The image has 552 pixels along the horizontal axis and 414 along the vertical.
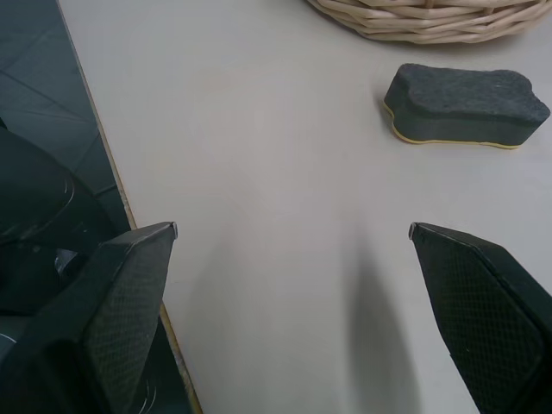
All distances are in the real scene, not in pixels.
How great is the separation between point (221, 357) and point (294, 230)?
5.5 centimetres

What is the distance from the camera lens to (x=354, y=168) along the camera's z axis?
6.37 inches

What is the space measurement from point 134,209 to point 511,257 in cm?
13.3

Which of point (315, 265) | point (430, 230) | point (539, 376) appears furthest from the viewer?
point (315, 265)

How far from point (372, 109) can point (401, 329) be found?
0.120 m

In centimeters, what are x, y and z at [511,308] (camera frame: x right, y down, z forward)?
(4.3, 1.9, 6.1)

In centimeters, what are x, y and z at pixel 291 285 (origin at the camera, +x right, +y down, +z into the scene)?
(0.7, 2.9, 12.5)

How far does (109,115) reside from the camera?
18.1 cm

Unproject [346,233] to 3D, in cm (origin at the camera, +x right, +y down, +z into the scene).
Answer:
(3.0, 1.1, 13.9)

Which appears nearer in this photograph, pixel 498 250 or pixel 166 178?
pixel 498 250

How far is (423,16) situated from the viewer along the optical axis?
19.7cm

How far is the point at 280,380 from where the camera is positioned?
0.107 meters

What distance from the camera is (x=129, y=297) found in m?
0.068

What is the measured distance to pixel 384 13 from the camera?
8.00 inches

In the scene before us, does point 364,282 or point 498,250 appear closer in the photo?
point 498,250

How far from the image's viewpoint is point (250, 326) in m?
0.116

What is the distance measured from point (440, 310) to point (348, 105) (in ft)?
0.431

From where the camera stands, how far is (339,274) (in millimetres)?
128

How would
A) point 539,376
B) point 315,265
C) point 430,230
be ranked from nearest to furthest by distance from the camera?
point 539,376
point 430,230
point 315,265

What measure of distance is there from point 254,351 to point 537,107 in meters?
0.176

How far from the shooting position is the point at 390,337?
11.4 centimetres

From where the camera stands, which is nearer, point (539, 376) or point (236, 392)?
point (539, 376)

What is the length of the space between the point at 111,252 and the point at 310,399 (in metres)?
0.075
